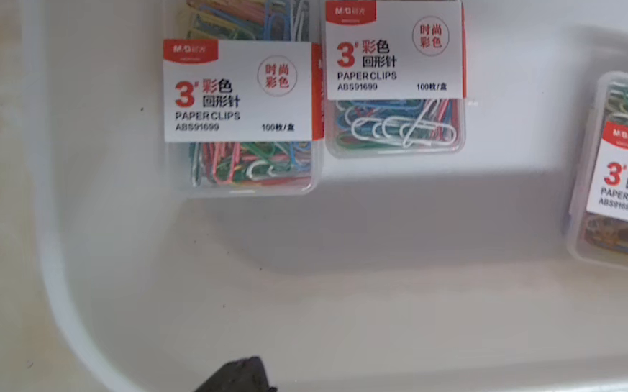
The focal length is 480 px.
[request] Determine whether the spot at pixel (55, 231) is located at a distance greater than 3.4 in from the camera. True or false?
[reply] true
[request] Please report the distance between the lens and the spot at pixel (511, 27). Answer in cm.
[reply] 17.4 cm
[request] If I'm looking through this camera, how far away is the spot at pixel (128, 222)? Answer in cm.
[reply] 17.6 cm
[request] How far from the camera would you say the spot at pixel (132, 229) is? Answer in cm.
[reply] 17.8 cm
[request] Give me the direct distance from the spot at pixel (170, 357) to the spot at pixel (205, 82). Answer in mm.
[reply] 79 mm
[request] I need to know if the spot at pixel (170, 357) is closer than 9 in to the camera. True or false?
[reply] true
